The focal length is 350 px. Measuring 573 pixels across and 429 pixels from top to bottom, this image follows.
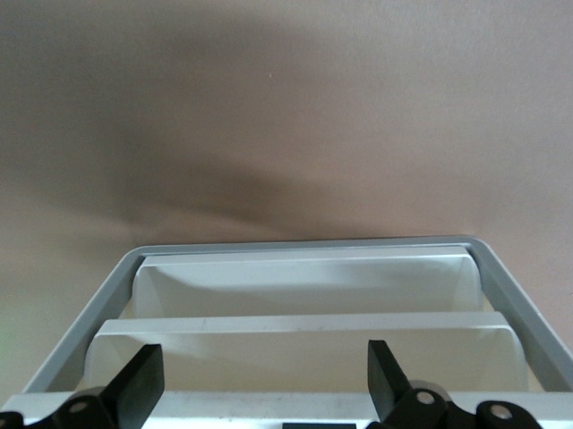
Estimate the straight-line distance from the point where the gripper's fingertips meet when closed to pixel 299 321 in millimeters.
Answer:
47

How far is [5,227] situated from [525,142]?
0.400 meters

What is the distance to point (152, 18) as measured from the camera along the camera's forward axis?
0.199m

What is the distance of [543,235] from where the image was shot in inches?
10.42

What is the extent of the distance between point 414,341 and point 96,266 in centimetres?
26.6

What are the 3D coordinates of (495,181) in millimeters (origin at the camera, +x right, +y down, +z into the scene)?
(145, -26, 243)

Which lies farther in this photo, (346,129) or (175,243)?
(175,243)

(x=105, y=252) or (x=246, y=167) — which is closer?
(x=246, y=167)

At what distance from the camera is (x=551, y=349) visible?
17.4 cm

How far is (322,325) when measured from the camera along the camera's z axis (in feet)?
0.670

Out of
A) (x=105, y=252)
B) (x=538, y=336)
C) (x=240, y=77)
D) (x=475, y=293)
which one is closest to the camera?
(x=538, y=336)

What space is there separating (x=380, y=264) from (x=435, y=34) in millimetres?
155

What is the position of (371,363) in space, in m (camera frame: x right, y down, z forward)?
(0.034, 0.060, 0.143)

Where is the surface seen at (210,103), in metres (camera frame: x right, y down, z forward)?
(-0.051, -0.075, 0.224)

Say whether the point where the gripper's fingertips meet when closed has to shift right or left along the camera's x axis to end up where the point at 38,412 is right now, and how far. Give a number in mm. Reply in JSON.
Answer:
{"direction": "left", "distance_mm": 114}

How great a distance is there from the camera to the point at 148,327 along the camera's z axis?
0.214 meters

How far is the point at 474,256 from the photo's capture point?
250 millimetres

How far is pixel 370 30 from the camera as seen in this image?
0.197 meters

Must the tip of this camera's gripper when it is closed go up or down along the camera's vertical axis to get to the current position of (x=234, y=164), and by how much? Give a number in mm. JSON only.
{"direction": "up", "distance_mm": 101}

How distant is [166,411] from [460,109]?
235 mm

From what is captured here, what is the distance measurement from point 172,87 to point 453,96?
0.579ft

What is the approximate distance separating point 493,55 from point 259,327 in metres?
0.211

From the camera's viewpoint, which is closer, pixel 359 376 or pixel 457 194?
pixel 359 376

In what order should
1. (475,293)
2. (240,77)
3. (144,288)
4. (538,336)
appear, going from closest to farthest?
1. (538,336)
2. (240,77)
3. (475,293)
4. (144,288)

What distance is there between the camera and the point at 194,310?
29.0cm

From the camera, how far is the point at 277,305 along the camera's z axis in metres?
0.285

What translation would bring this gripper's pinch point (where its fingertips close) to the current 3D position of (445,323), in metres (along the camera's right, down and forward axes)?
(0.099, -0.002, 0.033)
